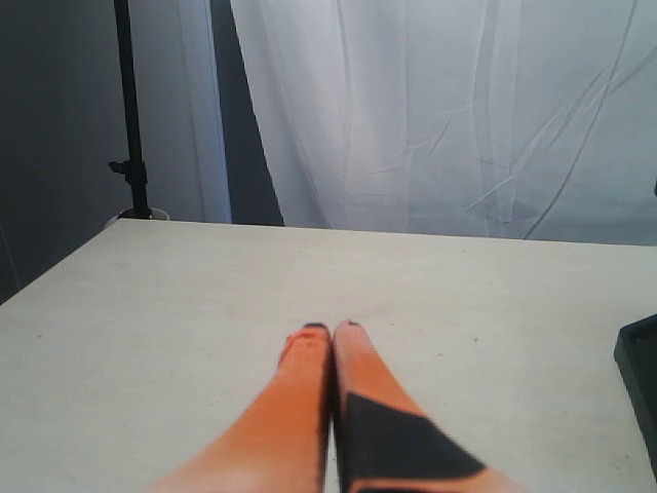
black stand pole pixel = column 128, row 114
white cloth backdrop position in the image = column 441, row 114
